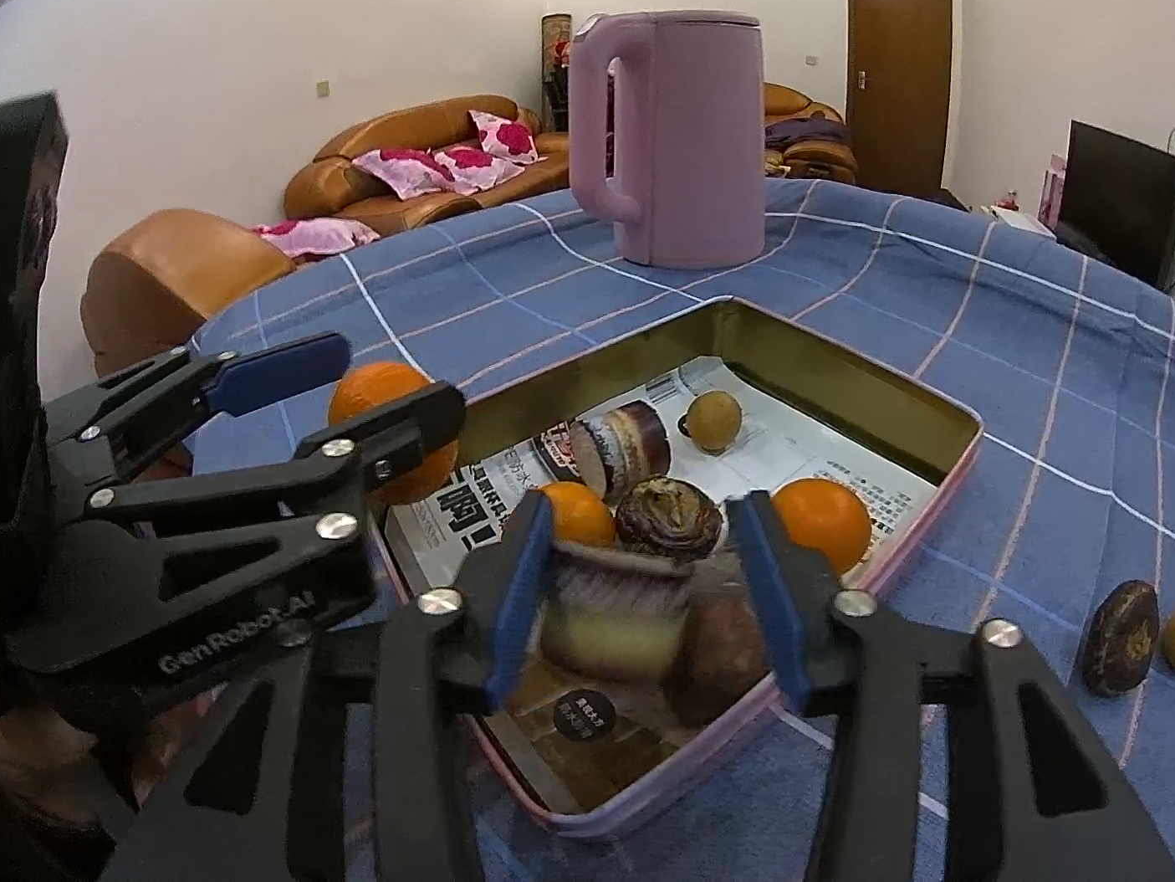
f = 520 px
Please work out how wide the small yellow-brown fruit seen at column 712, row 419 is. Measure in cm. Approximately 2.6 cm.
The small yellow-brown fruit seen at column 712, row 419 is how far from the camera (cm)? It's about 22.5 cm away.
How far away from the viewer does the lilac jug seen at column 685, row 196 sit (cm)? Depth: 39.3 cm.
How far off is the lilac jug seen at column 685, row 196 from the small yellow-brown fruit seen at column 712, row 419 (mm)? Estimated: 232 mm.
